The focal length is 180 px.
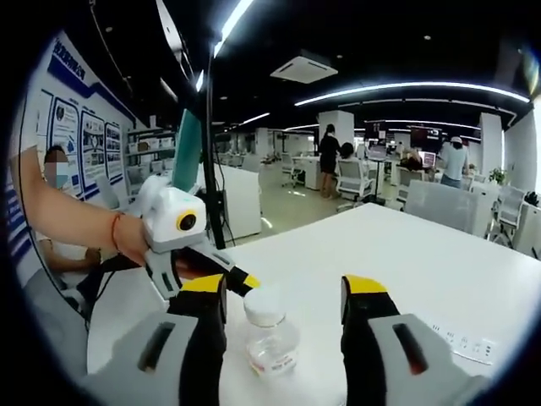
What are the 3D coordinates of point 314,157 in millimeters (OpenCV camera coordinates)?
(776, -908, 3979)

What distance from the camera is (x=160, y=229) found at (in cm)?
14.7

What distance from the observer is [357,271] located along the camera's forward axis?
1.238 ft

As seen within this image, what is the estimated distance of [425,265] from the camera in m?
0.343

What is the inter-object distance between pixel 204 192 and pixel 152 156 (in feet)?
13.202

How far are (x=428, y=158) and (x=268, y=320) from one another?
325.9cm

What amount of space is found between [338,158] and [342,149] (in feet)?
0.516

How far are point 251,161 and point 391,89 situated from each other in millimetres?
3927

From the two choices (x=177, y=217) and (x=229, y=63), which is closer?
(x=177, y=217)

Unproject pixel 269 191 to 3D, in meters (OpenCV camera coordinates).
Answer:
(-0.248, -0.130, 4.031)

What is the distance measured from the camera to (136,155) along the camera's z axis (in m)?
3.041

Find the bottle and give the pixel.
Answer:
(270, 333)

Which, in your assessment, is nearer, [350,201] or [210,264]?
[210,264]

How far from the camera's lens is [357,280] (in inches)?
3.70

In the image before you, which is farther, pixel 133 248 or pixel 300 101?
pixel 300 101

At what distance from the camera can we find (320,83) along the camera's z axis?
3431mm

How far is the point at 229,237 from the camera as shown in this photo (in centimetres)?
192.3

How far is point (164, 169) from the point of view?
343.2 cm
